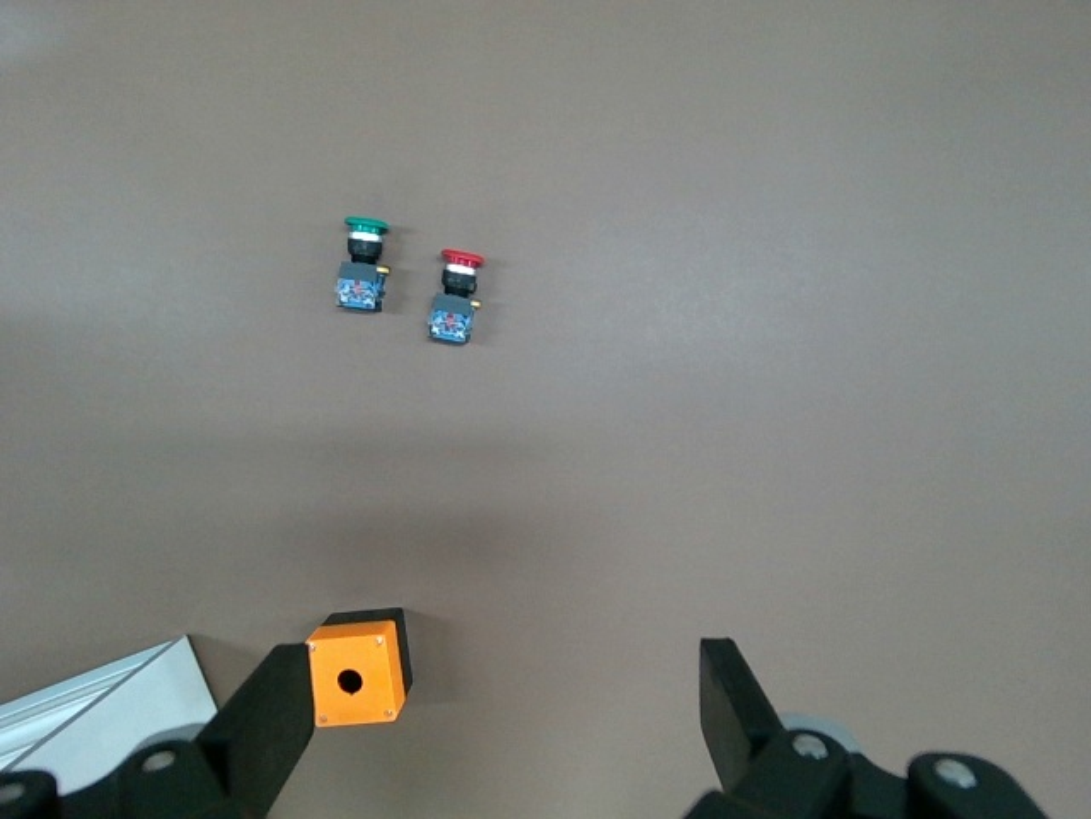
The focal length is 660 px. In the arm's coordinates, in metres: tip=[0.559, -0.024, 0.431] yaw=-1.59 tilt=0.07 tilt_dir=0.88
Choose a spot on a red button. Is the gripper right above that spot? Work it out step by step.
Red button: pixel (456, 302)
Spot straight below the gripper: (561, 443)
Gap right in the picture ≈ -0.088 m
Gap up in the picture ≈ 0.126 m
Picture right, in the arm's axes = (cos(yaw), sin(yaw)) = (cos(-1.59), sin(-1.59)) = (-0.019, -1.000)
Picture up, in the arm's axes = (-sin(yaw), cos(yaw)) = (1.000, -0.019)
Move = gap right × picture right + gap up × picture up = -0.088 × (-0.019, -1.000) + 0.126 × (1.000, -0.019) = (0.128, 0.086) m
Target = tip + move = (0.559, -0.024) + (0.128, 0.086) = (0.687, 0.062) m
Length of the move = √(0.128² + 0.086²) = 0.154 m
Lined up (within 0.02 m)? 0.154 ≥ 0.02, so no
